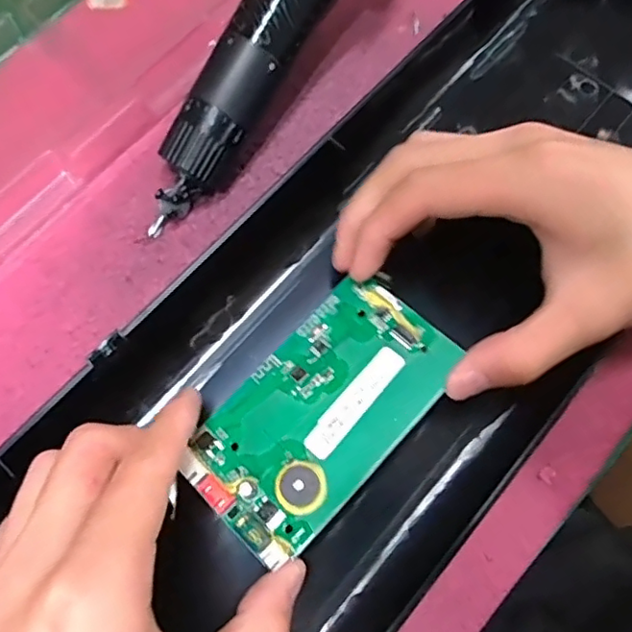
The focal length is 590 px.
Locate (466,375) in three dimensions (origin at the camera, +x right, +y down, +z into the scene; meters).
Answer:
(0.055, 0.022, 0.217)

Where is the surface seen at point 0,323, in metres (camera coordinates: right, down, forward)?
(-0.139, 0.003, 0.260)

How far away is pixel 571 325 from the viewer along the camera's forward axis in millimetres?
206

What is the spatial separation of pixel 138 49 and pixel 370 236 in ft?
0.56

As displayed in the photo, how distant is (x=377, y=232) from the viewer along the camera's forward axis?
8.77 inches

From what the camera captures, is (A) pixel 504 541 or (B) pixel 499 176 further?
(A) pixel 504 541

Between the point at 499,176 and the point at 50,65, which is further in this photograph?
the point at 50,65

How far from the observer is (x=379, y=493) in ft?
0.81

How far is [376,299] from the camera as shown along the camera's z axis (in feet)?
0.78

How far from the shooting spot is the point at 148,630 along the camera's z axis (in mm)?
159

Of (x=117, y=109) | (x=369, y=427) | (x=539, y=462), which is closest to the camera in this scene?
(x=369, y=427)

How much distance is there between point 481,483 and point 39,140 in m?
0.25

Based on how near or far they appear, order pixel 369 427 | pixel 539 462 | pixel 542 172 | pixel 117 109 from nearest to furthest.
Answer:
pixel 542 172 < pixel 369 427 < pixel 539 462 < pixel 117 109

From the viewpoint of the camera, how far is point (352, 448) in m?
0.22

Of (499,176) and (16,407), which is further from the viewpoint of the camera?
(16,407)

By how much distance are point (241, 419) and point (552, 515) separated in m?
0.13

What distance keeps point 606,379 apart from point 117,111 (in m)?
0.26

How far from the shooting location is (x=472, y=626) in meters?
0.23

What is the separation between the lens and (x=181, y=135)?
10.28 inches

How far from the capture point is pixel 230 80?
0.26 metres

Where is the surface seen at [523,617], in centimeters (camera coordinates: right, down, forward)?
(13.8, 20.0, 39.2)

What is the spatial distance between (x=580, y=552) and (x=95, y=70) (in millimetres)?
424
